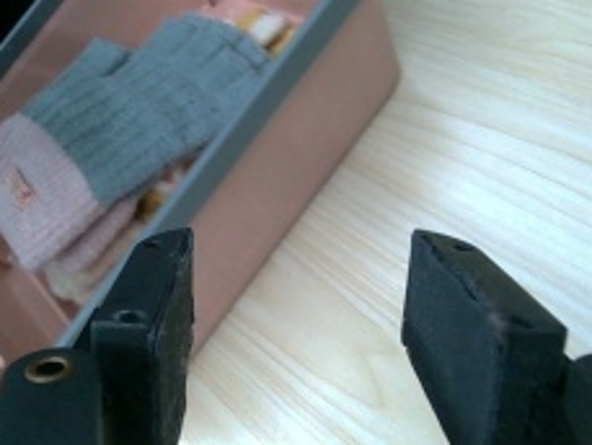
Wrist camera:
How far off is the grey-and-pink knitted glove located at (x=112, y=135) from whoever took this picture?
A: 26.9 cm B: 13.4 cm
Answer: A
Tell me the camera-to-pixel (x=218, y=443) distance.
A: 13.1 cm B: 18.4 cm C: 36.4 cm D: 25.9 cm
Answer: D
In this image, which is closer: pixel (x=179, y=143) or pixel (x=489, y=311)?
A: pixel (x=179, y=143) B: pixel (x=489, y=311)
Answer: B
